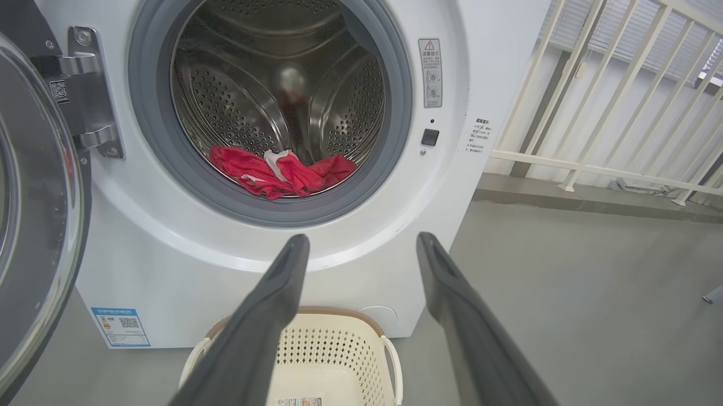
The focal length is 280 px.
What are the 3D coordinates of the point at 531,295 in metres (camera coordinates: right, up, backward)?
(0.616, -0.292, -0.991)

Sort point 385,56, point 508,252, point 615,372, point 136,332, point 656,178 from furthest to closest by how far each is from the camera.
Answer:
point 656,178 → point 508,252 → point 615,372 → point 136,332 → point 385,56

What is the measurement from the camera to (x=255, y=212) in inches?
15.63

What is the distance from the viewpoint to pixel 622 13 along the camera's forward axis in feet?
3.994

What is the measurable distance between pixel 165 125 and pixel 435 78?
34.0 cm

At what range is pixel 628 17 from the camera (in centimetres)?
120.1

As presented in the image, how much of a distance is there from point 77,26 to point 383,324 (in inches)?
22.97

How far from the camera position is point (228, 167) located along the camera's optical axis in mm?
456

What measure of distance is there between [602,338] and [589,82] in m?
1.286

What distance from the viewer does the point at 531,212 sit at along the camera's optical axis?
1589 mm

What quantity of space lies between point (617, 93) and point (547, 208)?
2.326ft

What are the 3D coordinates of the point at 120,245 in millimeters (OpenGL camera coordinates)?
(-339, -42, -376)

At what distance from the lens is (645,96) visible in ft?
4.714

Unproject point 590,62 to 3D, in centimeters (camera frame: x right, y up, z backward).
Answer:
(116.0, 77.6, -134.3)

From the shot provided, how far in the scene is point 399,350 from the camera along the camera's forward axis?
0.622 metres

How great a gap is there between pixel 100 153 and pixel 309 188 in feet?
0.856

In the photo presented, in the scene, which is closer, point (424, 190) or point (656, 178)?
point (424, 190)

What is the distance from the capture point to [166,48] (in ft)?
0.977

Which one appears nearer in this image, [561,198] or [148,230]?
[148,230]

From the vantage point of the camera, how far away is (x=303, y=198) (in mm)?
433

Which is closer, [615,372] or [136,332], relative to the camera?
[136,332]

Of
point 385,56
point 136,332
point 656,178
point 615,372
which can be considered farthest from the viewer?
point 656,178

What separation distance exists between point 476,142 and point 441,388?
19.83 inches
